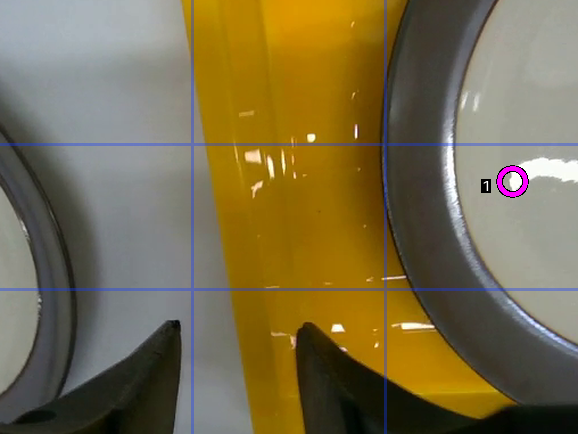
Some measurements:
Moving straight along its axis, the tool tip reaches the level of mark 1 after 5 cm.
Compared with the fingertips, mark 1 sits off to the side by 10 cm right.
